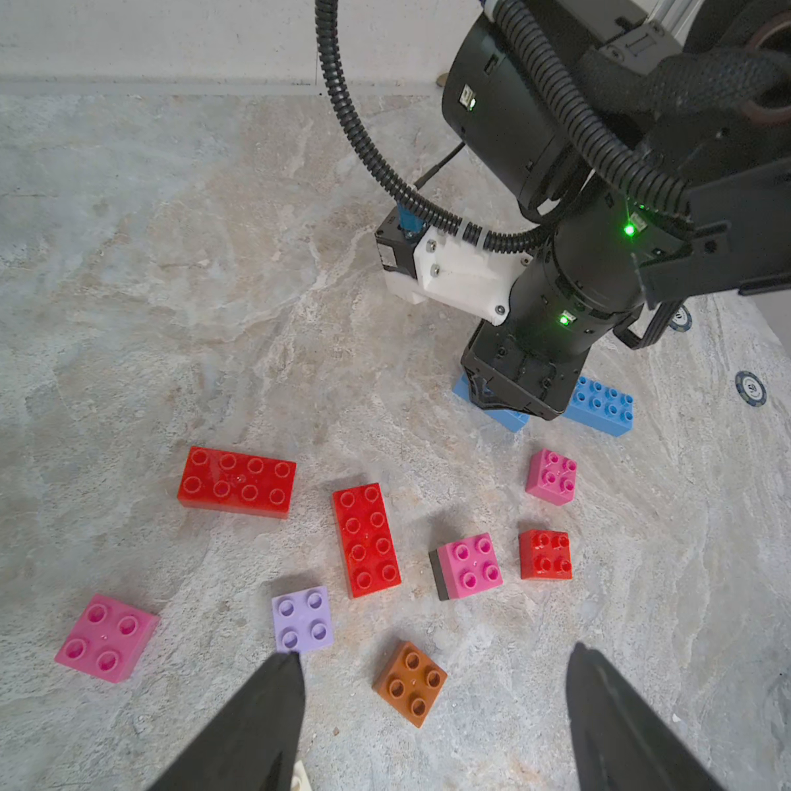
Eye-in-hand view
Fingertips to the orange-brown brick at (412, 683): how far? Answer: 18.7 cm
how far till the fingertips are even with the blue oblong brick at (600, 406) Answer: 27.3 cm
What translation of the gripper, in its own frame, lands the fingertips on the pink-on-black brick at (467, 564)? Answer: right: 1.9 cm, then down: 12.5 cm, then forward: 15.4 cm
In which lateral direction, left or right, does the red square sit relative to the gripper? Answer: right
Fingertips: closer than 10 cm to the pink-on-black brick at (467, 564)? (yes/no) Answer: no
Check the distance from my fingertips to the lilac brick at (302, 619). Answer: 18.2 cm
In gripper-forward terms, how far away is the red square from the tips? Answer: 17.7 cm
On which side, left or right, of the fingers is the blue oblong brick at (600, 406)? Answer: right
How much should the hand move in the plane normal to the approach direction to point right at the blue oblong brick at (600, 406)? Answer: right: 13.7 cm, then down: 7.6 cm
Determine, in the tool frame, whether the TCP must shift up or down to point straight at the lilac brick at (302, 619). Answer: down
